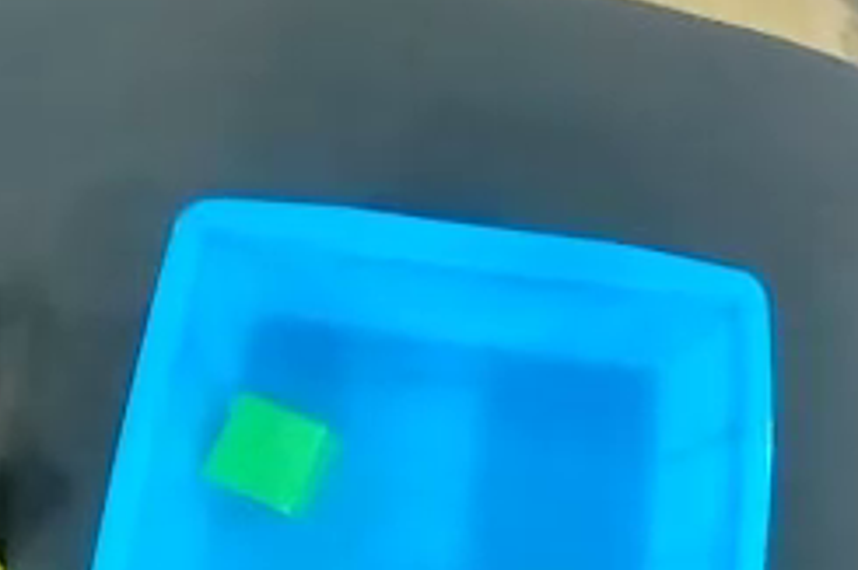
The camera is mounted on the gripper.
i need the depth for the green cube near x=271, y=449
(A) 22.1 cm (B) 10.7 cm
Answer:
A
Estimate the green cube near x=271, y=449's real width, not how big it looks in the image.
(A) 3.3 cm (B) 8.7 cm (C) 2.0 cm (D) 5.3 cm
Answer:
A
